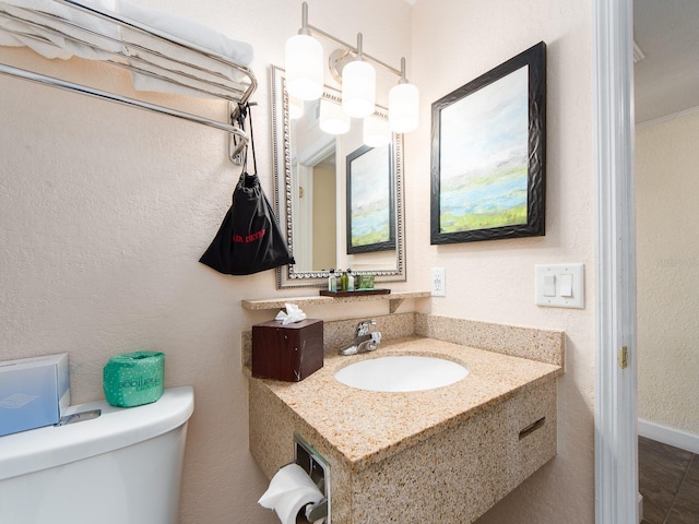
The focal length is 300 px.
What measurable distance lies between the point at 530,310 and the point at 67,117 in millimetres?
1376

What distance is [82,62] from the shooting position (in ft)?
2.44

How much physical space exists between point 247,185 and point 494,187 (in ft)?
2.65

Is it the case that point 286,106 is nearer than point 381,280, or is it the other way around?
point 286,106

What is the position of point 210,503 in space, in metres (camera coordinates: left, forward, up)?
(0.41, 0.88, -0.71)

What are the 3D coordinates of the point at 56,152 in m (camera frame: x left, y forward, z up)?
(0.69, 0.71, 0.26)

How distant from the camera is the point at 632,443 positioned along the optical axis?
825 millimetres

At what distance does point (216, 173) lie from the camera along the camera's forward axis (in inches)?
35.8

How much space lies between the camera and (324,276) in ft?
3.60

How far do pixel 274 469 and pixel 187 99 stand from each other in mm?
1050

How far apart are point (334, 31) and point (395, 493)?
4.71 feet

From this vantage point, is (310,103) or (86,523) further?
(310,103)

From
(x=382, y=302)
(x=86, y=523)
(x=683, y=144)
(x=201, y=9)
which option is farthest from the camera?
(x=683, y=144)

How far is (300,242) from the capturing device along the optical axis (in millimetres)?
1044

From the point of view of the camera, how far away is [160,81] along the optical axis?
2.50ft

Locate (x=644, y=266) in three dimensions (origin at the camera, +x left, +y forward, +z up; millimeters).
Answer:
(-1966, 1995, -33)

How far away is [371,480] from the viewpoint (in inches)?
19.0

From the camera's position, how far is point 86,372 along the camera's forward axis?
0.73 metres

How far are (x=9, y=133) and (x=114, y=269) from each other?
36cm

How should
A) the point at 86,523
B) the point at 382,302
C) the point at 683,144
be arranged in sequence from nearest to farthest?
the point at 86,523 < the point at 382,302 < the point at 683,144

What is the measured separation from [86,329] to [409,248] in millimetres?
1122

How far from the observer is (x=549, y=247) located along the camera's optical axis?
0.92 meters

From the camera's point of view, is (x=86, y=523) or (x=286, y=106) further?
(x=286, y=106)
